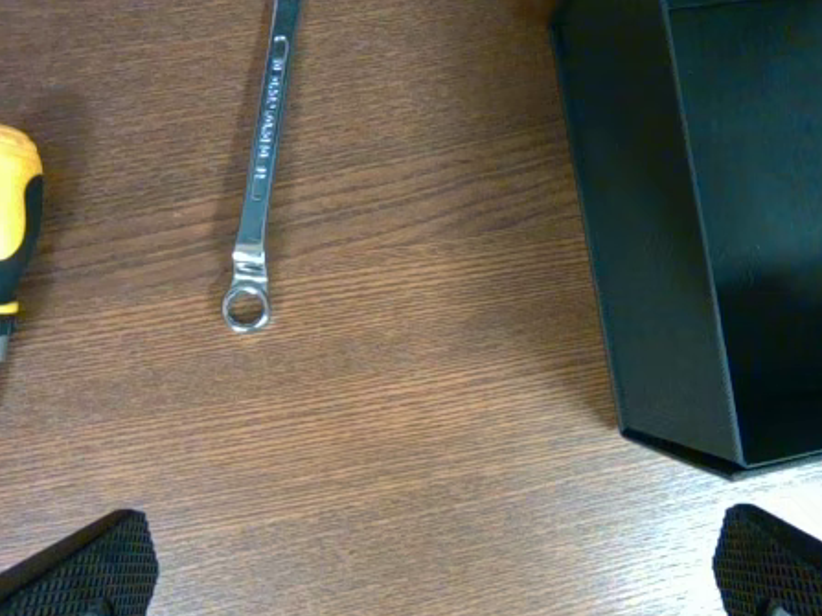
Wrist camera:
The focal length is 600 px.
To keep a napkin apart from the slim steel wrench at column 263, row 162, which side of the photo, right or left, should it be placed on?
right
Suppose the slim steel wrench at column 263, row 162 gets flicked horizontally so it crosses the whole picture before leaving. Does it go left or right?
right
